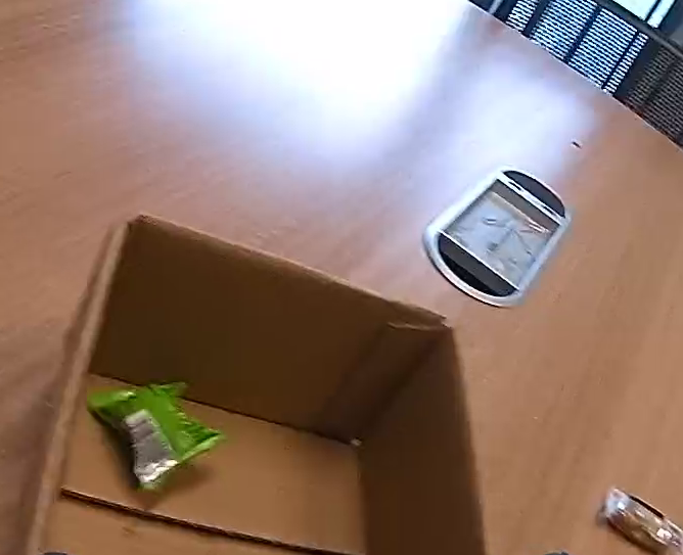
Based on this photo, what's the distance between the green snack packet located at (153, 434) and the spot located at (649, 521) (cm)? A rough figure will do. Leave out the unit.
31
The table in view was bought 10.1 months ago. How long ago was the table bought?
The table was bought 10.1 months ago.
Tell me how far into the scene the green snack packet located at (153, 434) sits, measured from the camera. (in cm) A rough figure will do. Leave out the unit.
31
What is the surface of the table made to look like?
It looks like brown wood.
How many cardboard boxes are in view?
There is one cardboard box.
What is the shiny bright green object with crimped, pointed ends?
It is a small wrapped packet.
